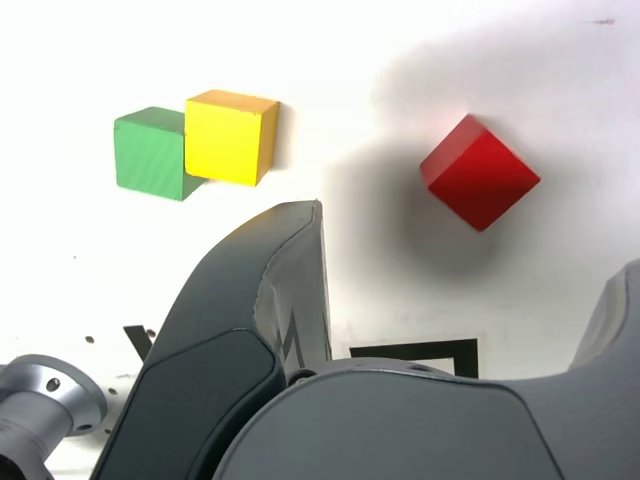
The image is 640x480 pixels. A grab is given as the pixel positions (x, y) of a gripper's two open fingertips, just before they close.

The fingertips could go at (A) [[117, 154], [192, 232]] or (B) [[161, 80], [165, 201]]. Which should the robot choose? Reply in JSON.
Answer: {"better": "B", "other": "slips"}

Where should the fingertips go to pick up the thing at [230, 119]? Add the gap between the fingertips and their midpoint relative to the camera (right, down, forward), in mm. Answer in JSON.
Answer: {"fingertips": [[204, 69], [206, 199]], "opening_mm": 79, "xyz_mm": [-68, -61, 236]}

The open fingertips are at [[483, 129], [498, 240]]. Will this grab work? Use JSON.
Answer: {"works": false, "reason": "finger_hits_object"}

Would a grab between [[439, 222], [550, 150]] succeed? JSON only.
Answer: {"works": true}

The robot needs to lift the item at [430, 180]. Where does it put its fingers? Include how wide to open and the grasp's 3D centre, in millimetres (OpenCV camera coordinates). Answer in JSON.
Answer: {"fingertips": [[418, 221], [545, 113]], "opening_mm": 88, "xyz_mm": [91, -39, 222]}

